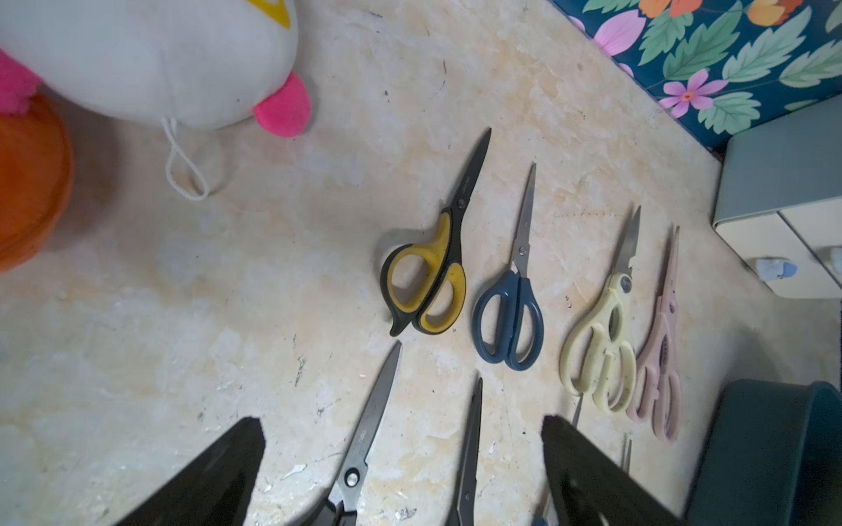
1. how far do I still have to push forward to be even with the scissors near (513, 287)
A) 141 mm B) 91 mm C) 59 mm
A
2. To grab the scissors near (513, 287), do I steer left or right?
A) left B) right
B
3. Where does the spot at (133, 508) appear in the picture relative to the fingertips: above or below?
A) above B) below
B
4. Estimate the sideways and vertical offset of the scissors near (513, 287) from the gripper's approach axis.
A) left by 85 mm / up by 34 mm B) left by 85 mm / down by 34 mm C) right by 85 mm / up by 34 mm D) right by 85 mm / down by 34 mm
D
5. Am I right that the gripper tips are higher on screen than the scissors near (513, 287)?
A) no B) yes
A
